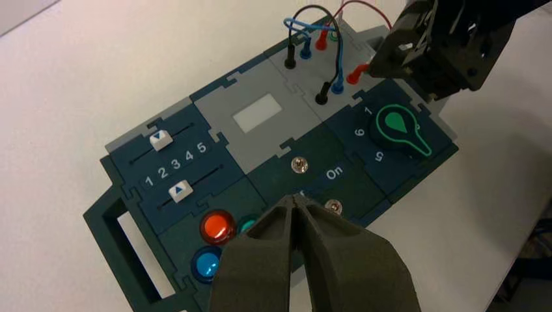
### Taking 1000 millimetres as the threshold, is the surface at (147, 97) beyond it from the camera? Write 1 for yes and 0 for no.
0

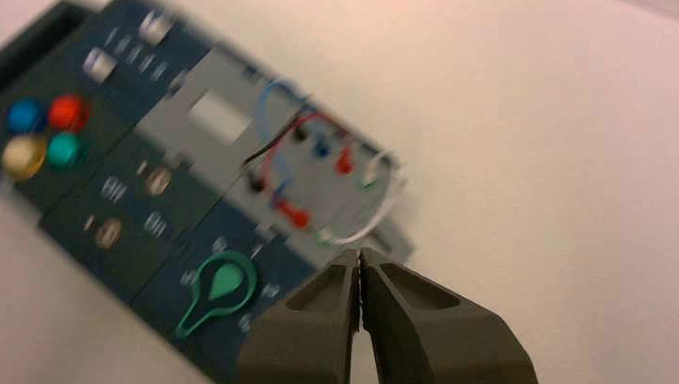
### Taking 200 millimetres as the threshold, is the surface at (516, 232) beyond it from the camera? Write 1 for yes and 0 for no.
1

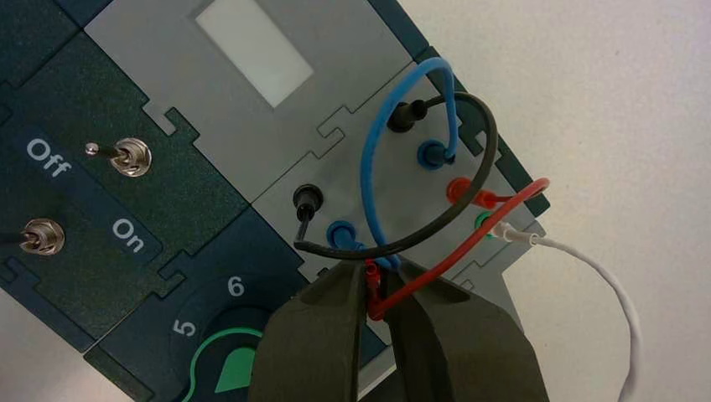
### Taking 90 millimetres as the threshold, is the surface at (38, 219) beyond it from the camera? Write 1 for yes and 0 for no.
1

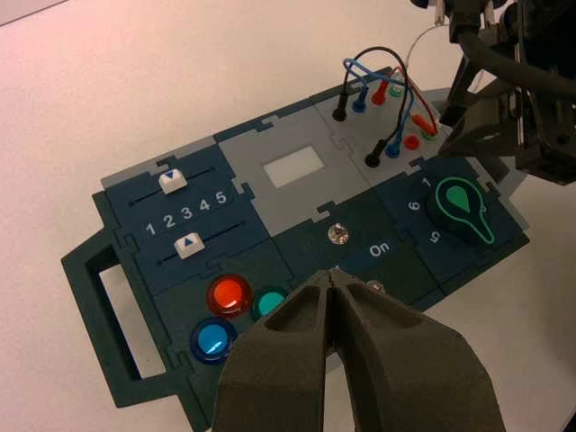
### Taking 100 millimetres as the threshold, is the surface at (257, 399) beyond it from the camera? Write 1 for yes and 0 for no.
0

